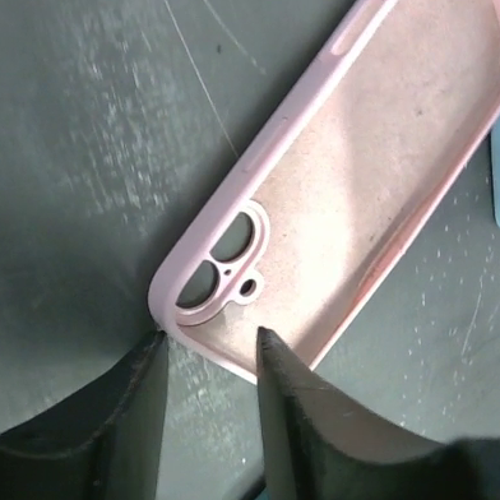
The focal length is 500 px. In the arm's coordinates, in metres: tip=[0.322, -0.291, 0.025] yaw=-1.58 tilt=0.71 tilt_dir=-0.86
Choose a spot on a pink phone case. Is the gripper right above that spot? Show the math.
Pink phone case: at (337, 184)
Where the gripper would land: (198, 332)
Offset right in the picture ≈ 0.051 m
Offset up in the picture ≈ 0.040 m
Picture right, in the arm's axes = (cos(yaw), sin(yaw)) = (cos(-1.58), sin(-1.58)) = (-0.009, -1.000)
Picture up, in the arm's axes = (-sin(yaw), cos(yaw)) = (1.000, -0.009)
Move = offset right × picture right + offset up × picture up = 0.051 × (-0.009, -1.000) + 0.040 × (1.000, -0.009) = (0.040, -0.051) m
New position = tip + move = (0.322, -0.291) + (0.040, -0.051) = (0.362, -0.342) m
Distance to move = √(0.040² + (-0.051)²) = 0.065 m
Lined up (within 0.02 m)? 0.065 ≥ 0.02, so no
